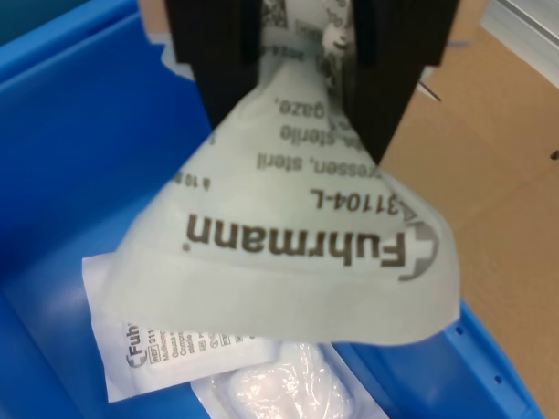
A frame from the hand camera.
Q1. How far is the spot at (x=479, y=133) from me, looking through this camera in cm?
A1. 38.0 centimetres

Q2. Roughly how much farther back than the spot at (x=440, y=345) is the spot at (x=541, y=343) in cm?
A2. 11.8 centimetres

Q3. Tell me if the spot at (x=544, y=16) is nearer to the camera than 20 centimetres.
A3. No

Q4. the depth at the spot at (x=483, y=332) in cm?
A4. 18.9 centimetres

